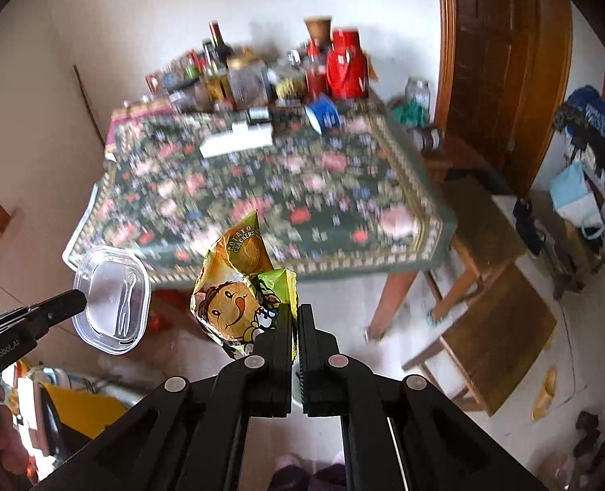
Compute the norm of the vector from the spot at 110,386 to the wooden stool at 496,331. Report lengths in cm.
116.2cm

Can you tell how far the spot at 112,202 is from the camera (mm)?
458mm

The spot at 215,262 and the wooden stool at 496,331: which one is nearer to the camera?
The spot at 215,262

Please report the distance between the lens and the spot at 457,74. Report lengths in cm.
129.5cm

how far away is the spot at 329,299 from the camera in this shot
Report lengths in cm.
103.2cm

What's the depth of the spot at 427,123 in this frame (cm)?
76.1cm

